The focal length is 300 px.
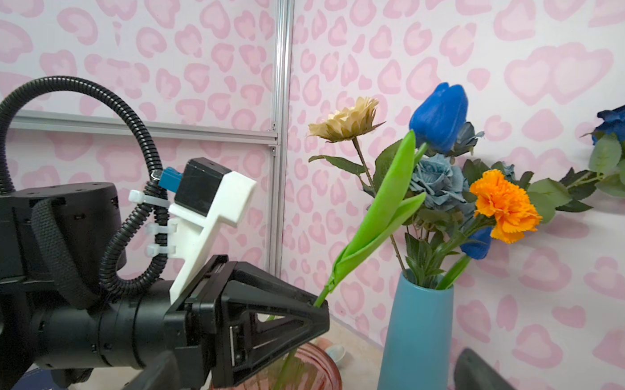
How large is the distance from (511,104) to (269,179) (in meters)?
0.599

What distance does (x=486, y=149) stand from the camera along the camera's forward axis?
488mm

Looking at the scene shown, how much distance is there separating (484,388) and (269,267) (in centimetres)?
85.4

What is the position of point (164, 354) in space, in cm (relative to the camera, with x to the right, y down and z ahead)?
(-4.4, 4.5, 8.9)

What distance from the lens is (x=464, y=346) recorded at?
0.520 metres

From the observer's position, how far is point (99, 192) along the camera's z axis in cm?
20.4

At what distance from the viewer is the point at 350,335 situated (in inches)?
25.42

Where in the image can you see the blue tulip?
(440, 122)

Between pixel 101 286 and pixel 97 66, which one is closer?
pixel 101 286

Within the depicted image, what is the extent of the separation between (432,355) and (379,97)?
0.459m

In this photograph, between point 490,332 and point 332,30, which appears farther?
point 332,30

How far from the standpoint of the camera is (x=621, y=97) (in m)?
0.373

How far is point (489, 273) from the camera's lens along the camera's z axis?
48.7cm

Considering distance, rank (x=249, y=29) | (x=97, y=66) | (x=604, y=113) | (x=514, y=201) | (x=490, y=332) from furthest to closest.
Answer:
1. (x=249, y=29)
2. (x=97, y=66)
3. (x=490, y=332)
4. (x=604, y=113)
5. (x=514, y=201)

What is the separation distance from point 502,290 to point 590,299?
0.343ft

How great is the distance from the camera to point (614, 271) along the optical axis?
381 mm

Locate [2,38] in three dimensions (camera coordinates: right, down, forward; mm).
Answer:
(-503, -238, 491)

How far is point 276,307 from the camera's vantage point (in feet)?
0.687
